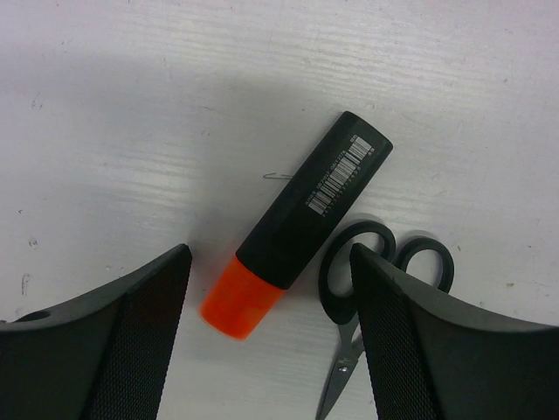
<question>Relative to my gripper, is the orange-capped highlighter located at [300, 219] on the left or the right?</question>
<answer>right</answer>
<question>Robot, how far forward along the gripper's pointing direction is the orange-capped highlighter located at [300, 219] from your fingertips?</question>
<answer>approximately 5 mm</answer>
